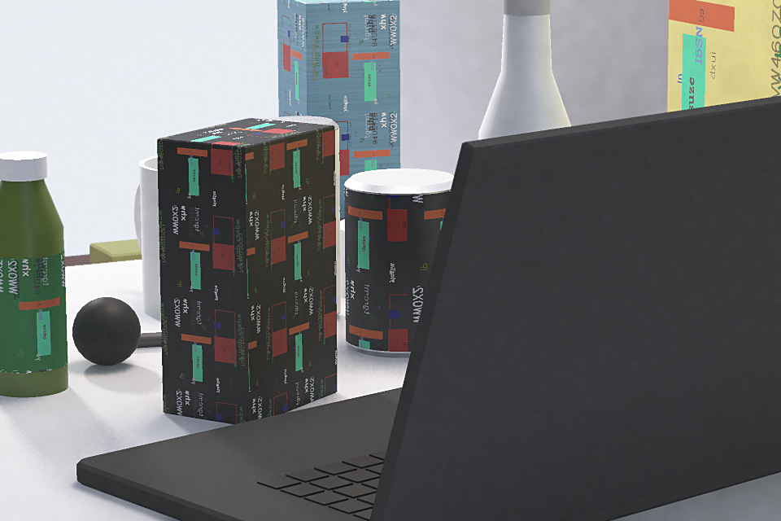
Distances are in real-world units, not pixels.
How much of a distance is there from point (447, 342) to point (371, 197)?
18.95 inches

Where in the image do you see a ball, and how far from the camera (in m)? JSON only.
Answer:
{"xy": [106, 331], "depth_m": 1.636}

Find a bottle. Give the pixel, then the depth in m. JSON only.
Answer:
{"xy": [31, 281], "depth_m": 1.569}

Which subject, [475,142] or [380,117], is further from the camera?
[380,117]

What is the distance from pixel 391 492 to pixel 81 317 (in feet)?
1.579

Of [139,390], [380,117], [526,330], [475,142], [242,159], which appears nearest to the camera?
[475,142]

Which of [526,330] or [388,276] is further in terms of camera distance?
[388,276]

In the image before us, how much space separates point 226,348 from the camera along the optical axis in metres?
1.512

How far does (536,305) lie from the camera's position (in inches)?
47.70

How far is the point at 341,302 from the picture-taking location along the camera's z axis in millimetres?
1834

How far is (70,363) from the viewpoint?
5.463ft

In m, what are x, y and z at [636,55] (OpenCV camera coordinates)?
(0.610, -0.507, 6.572)

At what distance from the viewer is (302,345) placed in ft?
5.090

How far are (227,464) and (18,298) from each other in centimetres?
23.6

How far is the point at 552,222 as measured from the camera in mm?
1190

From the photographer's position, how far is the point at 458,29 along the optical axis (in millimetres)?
7127

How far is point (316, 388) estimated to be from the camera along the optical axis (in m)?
1.570

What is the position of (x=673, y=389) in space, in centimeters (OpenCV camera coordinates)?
(14.0, 6.4, 131.5)

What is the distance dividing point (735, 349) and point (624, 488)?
90 millimetres
